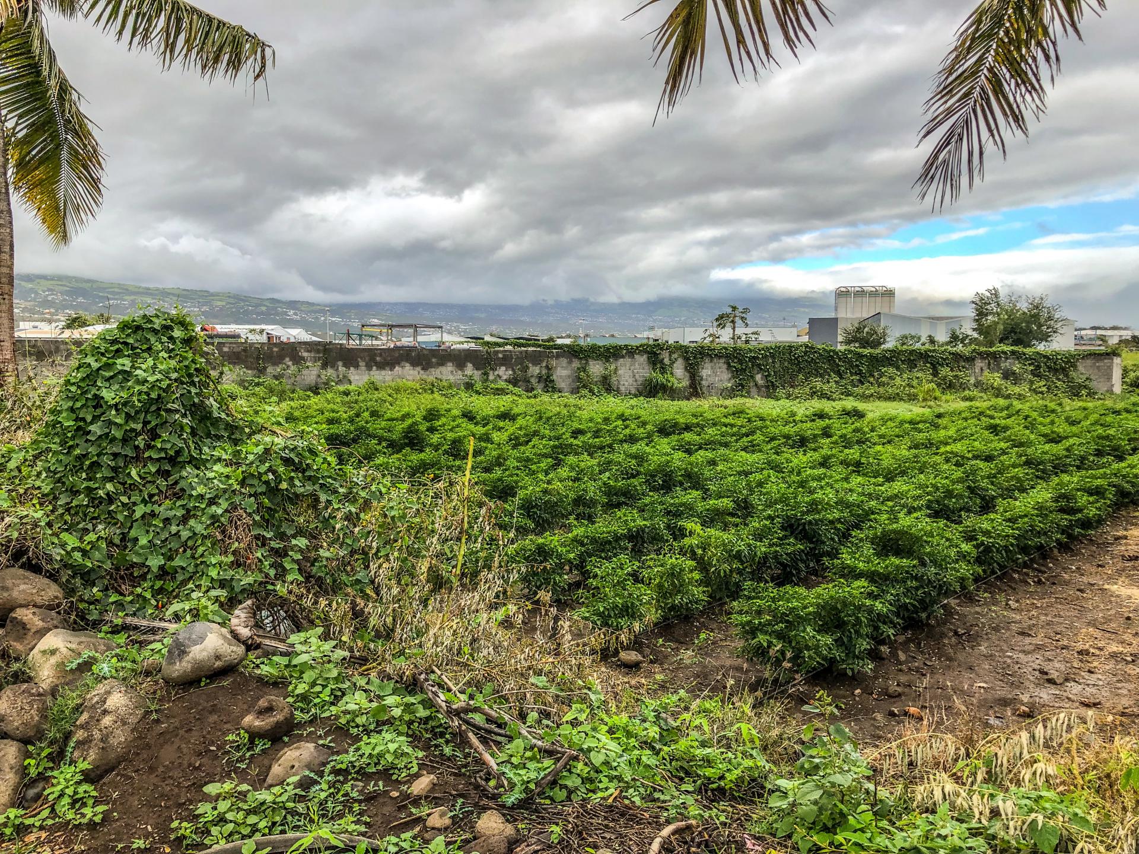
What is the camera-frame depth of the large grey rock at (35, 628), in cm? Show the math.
Edge pixels: (4, 628), (68, 628)
Physical span across the view ≈ 32.9 cm
Span in the image = 68 - 4 = 64 px
Focal length ≈ 680 px
Depth = focal length × physical span / span in the image = 680 × 32.9 / 64 = 349.6 cm
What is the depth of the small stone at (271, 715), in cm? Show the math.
Edge pixels: (241, 722), (295, 722)
Physical span across the view ≈ 23.2 cm
Span in the image = 295 - 241 = 54 px
Depth = focal length × physical span / span in the image = 680 × 23.2 / 54 = 292.1 cm
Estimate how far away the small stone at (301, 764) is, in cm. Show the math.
Edge pixels: (264, 786), (330, 752)
Physical span across the view ≈ 29.6 cm
Span in the image = √((330 - 264)² + (786 - 752)²) = 74 px
Depth = focal length × physical span / span in the image = 680 × 29.6 / 74 = 272.0 cm
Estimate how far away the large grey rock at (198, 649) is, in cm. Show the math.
Edge pixels: (160, 674), (244, 647)
Physical span across the view ≈ 41.7 cm
Span in the image = √((244 - 160)² + (674 - 647)²) = 88 px
Depth = focal length × physical span / span in the image = 680 × 41.7 / 88 = 322.2 cm
